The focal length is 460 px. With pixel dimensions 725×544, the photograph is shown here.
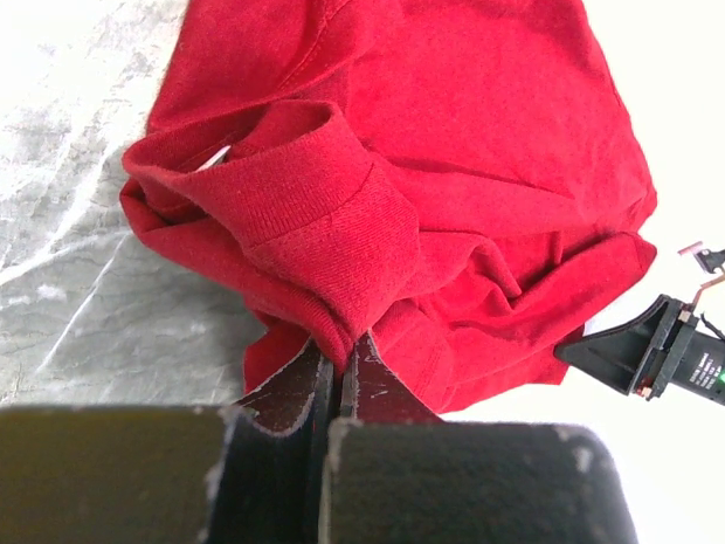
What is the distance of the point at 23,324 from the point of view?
0.162 metres

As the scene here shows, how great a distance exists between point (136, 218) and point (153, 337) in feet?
0.184

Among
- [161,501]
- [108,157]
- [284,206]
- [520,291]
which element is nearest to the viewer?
[161,501]

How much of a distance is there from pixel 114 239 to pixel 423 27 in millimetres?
187

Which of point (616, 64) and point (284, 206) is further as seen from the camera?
point (616, 64)

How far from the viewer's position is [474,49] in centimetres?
27.2

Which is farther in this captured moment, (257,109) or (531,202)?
(531,202)

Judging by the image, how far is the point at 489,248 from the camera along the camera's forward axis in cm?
31.5

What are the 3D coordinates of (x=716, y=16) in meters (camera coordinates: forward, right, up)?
(0.553, 0.431, 0.310)

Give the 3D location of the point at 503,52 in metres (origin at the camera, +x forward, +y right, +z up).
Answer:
(0.290, 0.090, 0.140)

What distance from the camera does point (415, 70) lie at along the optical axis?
24.6 centimetres

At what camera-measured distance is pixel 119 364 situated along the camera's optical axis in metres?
0.188

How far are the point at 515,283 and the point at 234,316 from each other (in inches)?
9.23

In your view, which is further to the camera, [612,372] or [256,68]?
[612,372]

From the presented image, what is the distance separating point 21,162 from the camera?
0.487 feet

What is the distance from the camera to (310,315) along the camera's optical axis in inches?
4.81

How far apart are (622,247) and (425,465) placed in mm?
491

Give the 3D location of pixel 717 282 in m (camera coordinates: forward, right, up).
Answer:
(0.421, 0.332, -0.010)

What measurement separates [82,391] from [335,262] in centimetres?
12.9

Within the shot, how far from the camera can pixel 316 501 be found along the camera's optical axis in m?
0.062

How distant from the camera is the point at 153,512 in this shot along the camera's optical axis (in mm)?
29

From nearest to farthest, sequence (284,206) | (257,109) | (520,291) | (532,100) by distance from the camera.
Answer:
1. (284,206)
2. (257,109)
3. (532,100)
4. (520,291)

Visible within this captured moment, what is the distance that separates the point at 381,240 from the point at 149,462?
107mm
